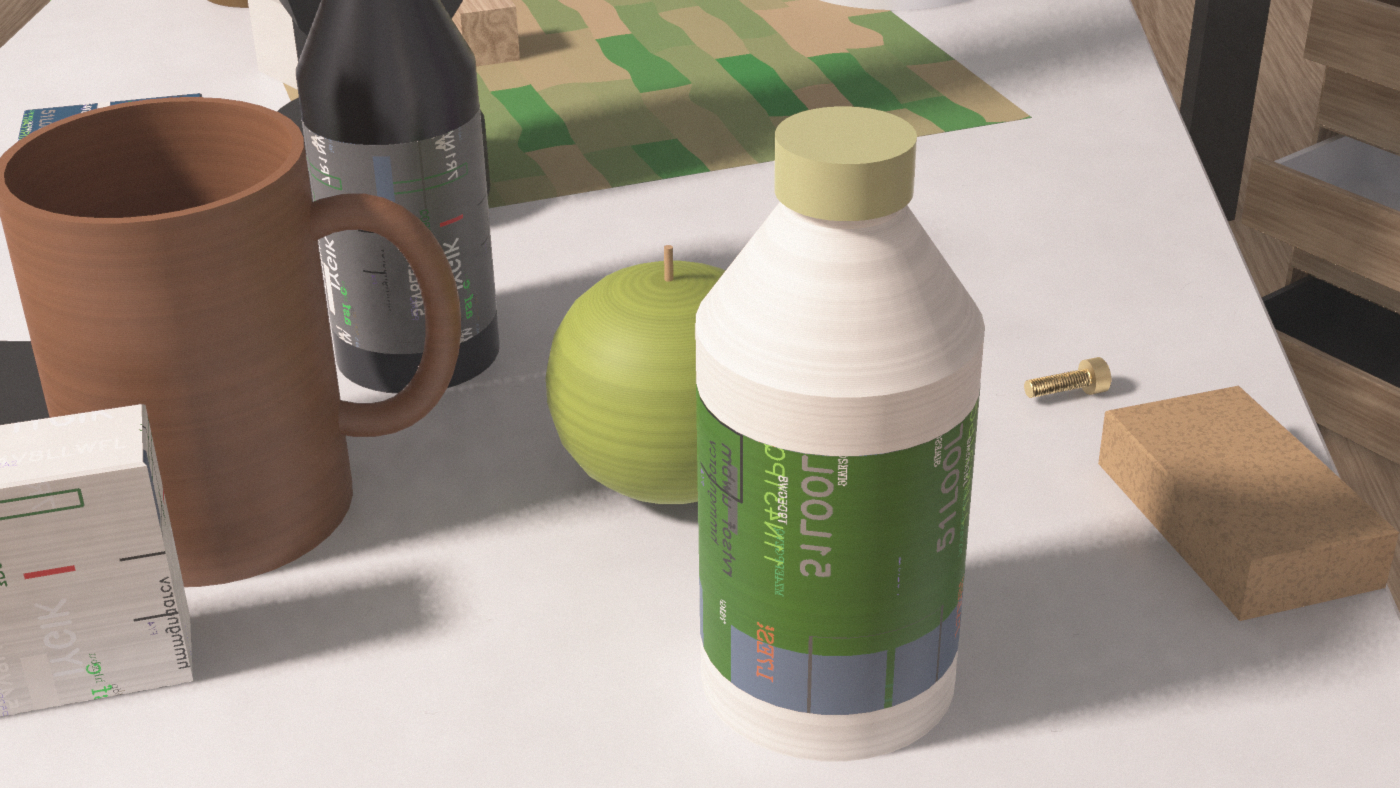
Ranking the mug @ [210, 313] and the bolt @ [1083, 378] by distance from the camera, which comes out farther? The bolt
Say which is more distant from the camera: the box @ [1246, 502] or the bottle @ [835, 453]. The box
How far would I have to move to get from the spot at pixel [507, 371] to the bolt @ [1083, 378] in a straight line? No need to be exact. Approx. 19 centimeters
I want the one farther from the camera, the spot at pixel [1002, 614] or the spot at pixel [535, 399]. The spot at pixel [535, 399]
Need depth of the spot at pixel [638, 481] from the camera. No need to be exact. Approx. 49 centimeters
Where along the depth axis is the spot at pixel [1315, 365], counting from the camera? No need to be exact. Approx. 196 centimeters
